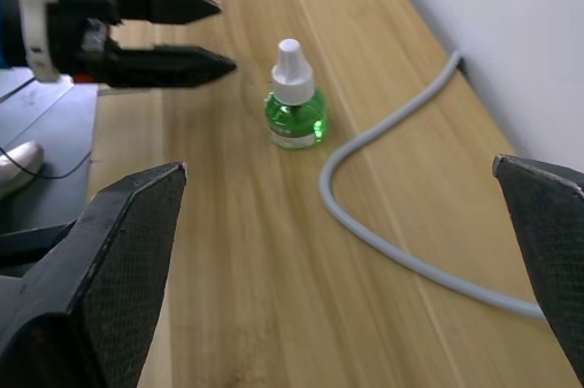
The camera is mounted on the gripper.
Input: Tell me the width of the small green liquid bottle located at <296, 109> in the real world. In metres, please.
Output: 0.034 m
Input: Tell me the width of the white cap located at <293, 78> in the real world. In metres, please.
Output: 0.025 m
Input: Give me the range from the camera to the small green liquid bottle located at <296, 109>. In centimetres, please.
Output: 29.8 cm
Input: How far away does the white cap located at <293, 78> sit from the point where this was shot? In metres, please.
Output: 0.287 m
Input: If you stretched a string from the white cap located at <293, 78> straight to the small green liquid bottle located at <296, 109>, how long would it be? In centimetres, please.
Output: 2.2 cm
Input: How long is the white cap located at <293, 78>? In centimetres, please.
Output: 4.3 cm
